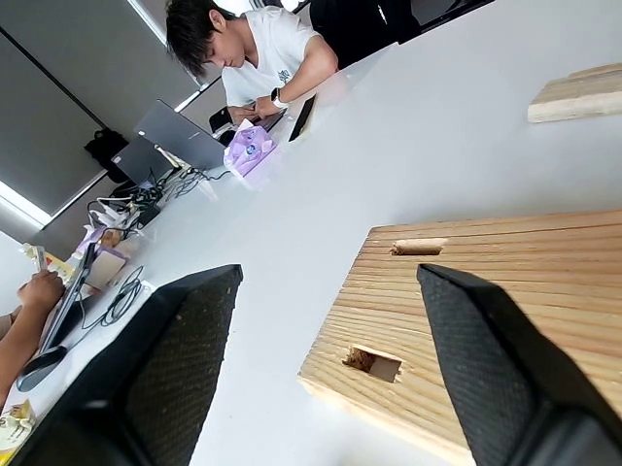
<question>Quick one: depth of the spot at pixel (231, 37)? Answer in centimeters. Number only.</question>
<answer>93.1</answer>
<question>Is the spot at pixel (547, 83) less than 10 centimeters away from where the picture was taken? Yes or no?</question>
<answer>no</answer>
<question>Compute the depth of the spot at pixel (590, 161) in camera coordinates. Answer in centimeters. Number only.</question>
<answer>20.4</answer>
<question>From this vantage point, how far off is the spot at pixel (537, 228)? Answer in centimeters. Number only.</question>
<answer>16.6</answer>
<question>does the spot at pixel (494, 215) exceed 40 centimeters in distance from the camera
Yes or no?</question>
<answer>no</answer>
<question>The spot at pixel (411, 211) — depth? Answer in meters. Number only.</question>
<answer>0.276</answer>
